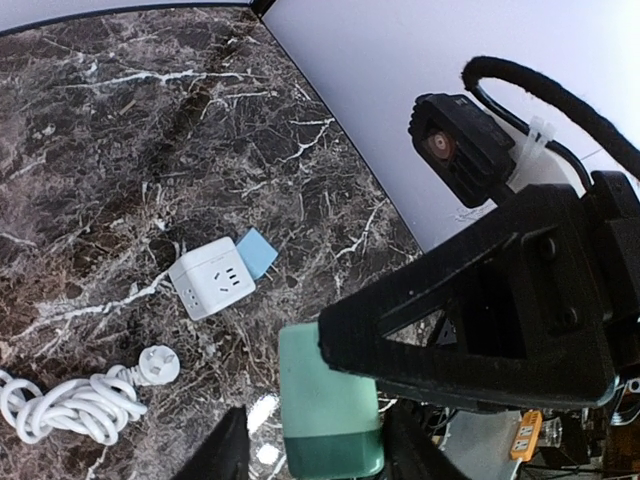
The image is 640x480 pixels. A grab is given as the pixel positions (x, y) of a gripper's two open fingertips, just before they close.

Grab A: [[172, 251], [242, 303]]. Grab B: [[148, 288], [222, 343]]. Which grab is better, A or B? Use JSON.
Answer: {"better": "A", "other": "slips"}

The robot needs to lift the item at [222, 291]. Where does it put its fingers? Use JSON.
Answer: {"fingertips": [[174, 247], [239, 313]]}

